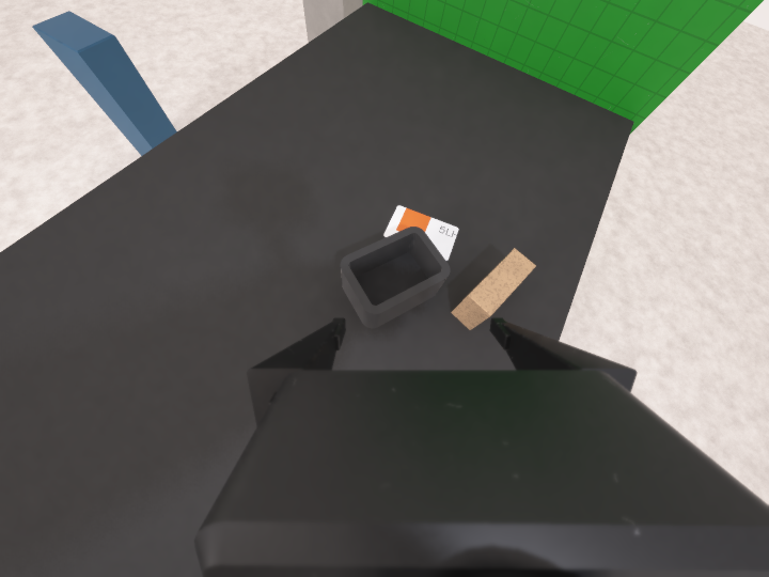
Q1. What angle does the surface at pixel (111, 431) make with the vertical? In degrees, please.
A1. 90 degrees

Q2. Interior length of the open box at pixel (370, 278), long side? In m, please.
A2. 0.082 metres

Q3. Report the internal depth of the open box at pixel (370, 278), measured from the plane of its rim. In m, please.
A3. 0.042 metres

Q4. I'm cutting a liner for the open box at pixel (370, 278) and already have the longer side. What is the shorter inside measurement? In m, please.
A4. 0.052 metres

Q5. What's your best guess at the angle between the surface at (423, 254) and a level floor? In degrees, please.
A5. 90 degrees

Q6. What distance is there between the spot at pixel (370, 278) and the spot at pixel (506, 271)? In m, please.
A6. 0.144 metres

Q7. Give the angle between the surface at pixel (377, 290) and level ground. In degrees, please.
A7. 0 degrees

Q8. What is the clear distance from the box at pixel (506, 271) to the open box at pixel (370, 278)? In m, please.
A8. 0.027 metres

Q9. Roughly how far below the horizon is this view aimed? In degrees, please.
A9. 66 degrees

